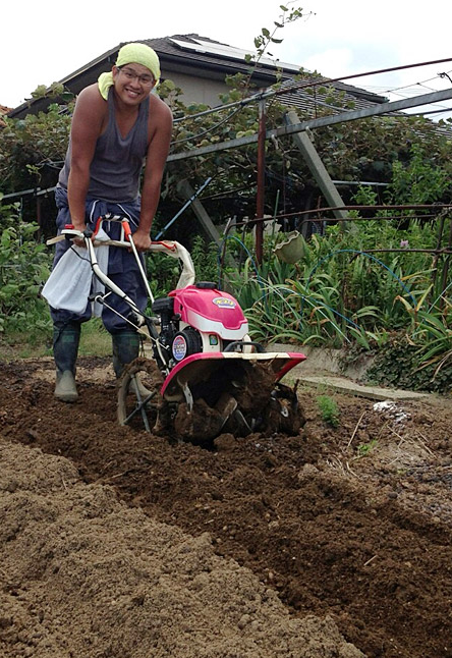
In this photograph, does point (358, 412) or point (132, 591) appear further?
point (358, 412)

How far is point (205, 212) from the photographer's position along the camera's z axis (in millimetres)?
9552

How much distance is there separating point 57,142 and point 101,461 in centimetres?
789

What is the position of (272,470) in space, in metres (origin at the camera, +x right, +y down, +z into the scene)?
(0.19, 0.56, 3.18)

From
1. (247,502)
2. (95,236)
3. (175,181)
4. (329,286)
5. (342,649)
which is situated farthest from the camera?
(175,181)

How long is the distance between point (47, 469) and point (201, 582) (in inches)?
47.0

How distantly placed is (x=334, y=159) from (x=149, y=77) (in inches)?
218

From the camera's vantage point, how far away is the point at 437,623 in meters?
1.98

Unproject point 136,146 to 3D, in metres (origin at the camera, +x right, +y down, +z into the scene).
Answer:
(-0.49, -1.01, 4.38)

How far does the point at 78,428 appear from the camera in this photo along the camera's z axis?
3.86 metres

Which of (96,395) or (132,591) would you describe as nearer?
(132,591)

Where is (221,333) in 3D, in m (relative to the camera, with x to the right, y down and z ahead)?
(-0.02, 0.02, 3.50)

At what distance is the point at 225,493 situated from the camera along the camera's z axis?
112 inches

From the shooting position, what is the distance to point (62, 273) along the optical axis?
14.6 ft

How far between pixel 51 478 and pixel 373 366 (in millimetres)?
2890

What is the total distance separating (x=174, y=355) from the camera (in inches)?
141

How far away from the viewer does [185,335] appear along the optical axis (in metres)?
3.52

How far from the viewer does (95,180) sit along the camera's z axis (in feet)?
14.6

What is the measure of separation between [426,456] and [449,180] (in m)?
5.90

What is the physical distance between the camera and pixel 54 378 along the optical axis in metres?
5.56

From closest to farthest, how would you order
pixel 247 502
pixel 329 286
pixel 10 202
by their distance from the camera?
pixel 247 502
pixel 329 286
pixel 10 202

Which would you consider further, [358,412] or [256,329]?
[256,329]

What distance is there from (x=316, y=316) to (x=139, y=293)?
193cm
